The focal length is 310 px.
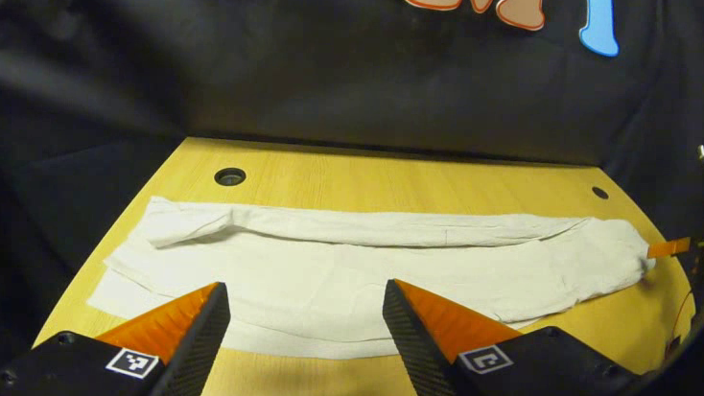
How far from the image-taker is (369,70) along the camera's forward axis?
0.520m

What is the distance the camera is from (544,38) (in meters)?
0.471

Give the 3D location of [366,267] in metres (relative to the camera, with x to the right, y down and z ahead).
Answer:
(0.021, 0.103, 0.387)

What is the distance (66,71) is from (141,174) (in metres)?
0.322

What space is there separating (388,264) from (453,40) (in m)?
0.452

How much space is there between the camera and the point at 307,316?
32.2cm

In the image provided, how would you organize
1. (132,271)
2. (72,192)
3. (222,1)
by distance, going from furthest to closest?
1. (72,192)
2. (222,1)
3. (132,271)

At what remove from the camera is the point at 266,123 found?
1.962ft

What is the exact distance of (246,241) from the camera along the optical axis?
15.49 inches

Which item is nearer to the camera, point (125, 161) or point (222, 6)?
point (222, 6)

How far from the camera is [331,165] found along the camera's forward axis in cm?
59.1

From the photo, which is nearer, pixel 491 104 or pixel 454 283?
pixel 454 283

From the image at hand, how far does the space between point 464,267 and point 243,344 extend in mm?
298

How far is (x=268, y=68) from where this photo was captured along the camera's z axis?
1.635 ft

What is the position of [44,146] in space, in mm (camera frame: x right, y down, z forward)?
(-635, -96, 389)

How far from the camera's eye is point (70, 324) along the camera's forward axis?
0.215 metres

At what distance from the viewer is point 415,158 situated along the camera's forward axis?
65.6 centimetres

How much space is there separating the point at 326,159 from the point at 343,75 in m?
0.192

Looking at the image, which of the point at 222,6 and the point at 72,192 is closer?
the point at 222,6

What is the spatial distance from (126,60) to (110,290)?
1.573 feet

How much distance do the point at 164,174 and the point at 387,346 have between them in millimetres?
488

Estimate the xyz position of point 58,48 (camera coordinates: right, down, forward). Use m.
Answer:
(-0.556, -0.309, 0.309)

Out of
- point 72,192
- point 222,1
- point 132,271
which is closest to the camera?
point 132,271
